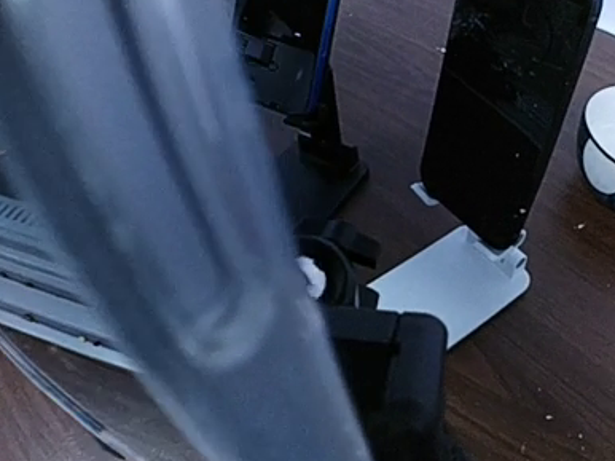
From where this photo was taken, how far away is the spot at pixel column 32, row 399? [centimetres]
I'd estimate 32.3 centimetres.
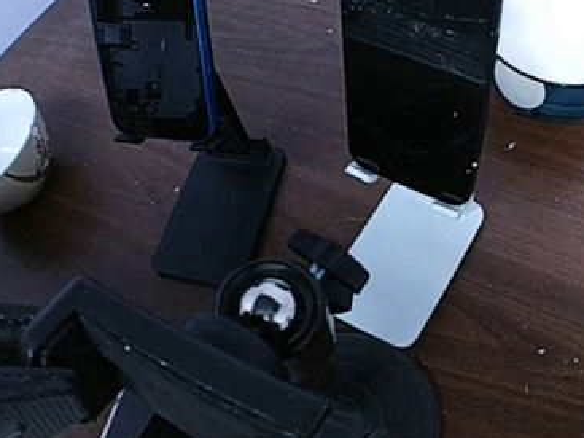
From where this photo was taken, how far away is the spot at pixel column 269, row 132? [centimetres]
I'd estimate 42.0 centimetres.
